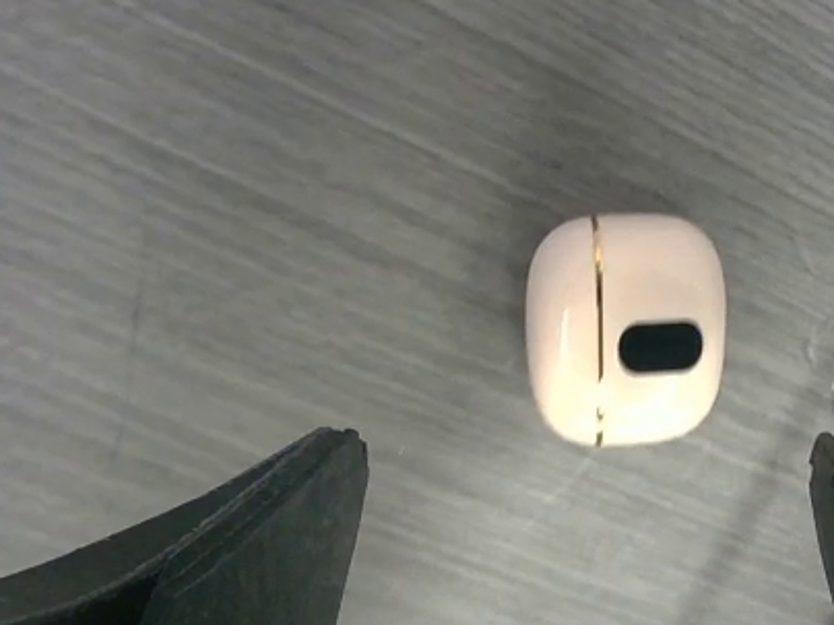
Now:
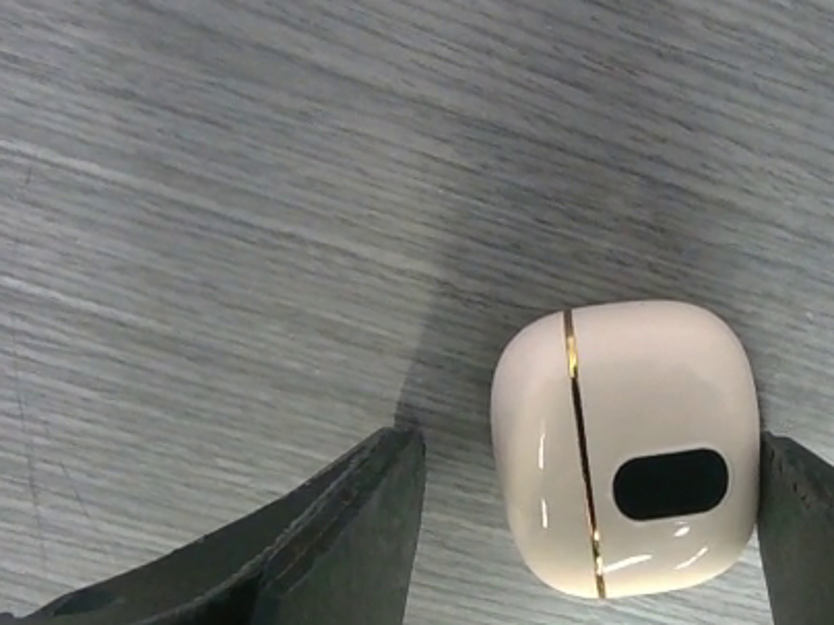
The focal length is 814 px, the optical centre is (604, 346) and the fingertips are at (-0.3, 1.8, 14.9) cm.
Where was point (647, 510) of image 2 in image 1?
[642, 365]
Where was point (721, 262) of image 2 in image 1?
[706, 198]
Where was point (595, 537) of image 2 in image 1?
[599, 401]
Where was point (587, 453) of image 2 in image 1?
[602, 320]
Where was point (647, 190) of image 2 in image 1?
[659, 136]
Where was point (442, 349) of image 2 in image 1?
[490, 241]
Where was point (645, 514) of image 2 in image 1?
[640, 367]
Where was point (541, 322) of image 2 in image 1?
[572, 223]
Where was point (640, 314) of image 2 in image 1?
[649, 221]
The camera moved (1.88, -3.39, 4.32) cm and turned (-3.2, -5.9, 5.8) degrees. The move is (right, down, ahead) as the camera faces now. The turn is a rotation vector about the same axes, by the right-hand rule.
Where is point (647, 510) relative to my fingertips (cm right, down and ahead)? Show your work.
Match in image 1: (642, 365)
Lens distortion: small
Without the rotation = (642, 365) rotated by (3.2, 5.9, -5.8) degrees = (726, 311)
Shift in y = 311 - 510 = -199 px
Pixels from centre = 311 - 346 = -35 px
Depth = (focal length × move down - pixels from centre × move ahead) / shift = (814 × (-3.39) - (-35) × 4.32) / (-199) = (-2759.46 - (-151.2)) / (-199) = -2608.26 / (-199) = 13.1 cm
Right of the camera = (x - centre x) × depth / focal length = (647 - 604) × 13.1 / 814 = 0.7 cm
Down from the camera = (y - centre y) × depth / focal length = (510 - 346) × 13.1 / 814 = 2.6 cm
From the fingertips = (right, down, depth) - fingertips = (0.7, 2.6, 13.1) - (-0.3, 1.8, 14.9) = (1.0, 0.8, -1.8) cm
Would the fingertips close on that exact spot? yes
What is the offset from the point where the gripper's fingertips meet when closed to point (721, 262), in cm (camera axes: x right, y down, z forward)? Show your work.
Match in image 1: (706, 198)
Lens distortion: small
Without the rotation = (706, 198) rotated by (3.2, 5.9, -5.8) degrees = (776, 133)
Shift in y = 133 - 262 = -129 px
Pixels from centre = 133 - 346 = -213 px
Depth = (focal length × move down - pixels from centre × move ahead) / shift = (814 × (-3.39) - (-213) × 4.32) / (-129) = (-2759.46 - (-920.16)) / (-129) = -1839.3 / (-129) = 14.3 cm
Right of the camera = (x - centre x) × depth / focal length = (721 - 604) × 14.3 / 814 = 2.1 cm
Down from the camera = (y - centre y) × depth / focal length = (262 - 346) × 14.3 / 814 = -1.5 cm
From the fingertips = (right, down, depth) - fingertips = (2.1, -1.5, 14.3) - (-0.3, 1.8, 14.9) = (2.4, -3.3, -0.6) cm
Would the fingertips close on that exact spot? no
